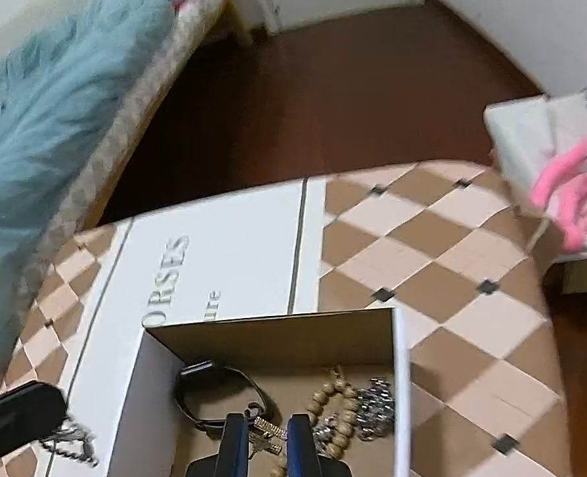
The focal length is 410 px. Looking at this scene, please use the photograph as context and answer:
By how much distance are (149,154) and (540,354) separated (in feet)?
5.33

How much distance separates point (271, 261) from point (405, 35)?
1792 mm

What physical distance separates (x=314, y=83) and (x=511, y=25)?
0.81 meters

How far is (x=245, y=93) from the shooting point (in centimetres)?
170.9

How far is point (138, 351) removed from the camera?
25.6cm

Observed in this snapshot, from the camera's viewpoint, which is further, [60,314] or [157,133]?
[157,133]

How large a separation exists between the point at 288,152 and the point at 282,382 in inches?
42.63

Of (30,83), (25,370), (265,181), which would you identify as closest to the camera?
(25,370)

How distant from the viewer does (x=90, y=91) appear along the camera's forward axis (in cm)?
73.7

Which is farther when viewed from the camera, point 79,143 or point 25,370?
point 79,143

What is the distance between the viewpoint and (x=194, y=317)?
0.35 m

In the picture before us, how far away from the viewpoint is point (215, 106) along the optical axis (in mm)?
1707

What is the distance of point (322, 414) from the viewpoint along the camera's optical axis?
0.26 meters

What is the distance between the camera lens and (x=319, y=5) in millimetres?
2096

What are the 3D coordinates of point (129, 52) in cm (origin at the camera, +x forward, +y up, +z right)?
(89.2, 49.2, -39.5)

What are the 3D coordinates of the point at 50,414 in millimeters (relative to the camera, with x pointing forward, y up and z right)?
(124, -63, -93)

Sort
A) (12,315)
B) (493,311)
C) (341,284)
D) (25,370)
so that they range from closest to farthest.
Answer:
(493,311), (341,284), (25,370), (12,315)

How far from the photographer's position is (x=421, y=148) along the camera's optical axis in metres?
1.14

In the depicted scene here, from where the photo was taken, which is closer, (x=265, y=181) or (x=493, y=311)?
(x=493, y=311)

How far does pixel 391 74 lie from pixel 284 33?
96.4 cm

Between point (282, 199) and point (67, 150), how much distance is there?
45.8cm

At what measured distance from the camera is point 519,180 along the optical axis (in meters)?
0.71

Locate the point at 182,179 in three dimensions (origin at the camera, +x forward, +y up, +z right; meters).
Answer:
(1.381, 0.218, -0.381)
